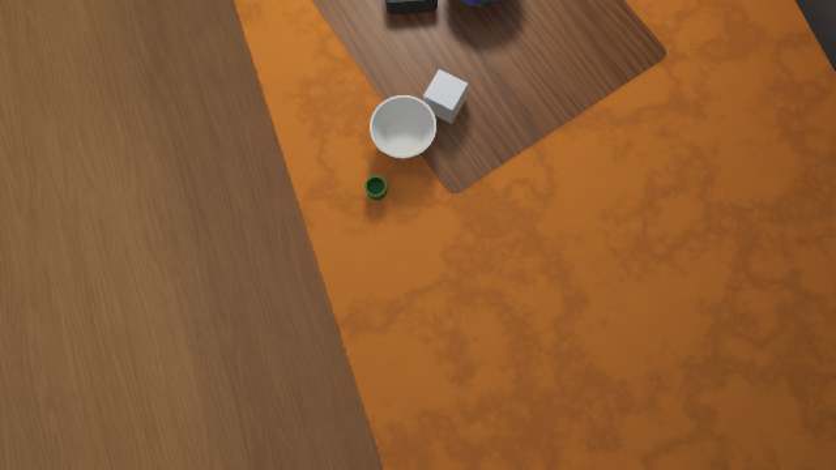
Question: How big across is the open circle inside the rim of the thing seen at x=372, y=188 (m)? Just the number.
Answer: 0.027

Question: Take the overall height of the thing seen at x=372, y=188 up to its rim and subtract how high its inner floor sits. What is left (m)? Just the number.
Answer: 0.021

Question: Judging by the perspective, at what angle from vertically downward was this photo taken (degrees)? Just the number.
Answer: 13

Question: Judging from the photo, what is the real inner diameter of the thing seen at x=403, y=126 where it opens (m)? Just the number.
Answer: 0.094

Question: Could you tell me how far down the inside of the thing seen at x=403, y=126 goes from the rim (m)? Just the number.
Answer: 0.041

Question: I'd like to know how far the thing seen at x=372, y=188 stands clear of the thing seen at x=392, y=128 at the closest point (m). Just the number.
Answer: 0.035

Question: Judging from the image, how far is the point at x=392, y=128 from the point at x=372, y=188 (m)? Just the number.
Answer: 0.103

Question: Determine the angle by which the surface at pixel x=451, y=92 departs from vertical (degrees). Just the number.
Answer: 90

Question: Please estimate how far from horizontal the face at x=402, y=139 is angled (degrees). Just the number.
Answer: 0

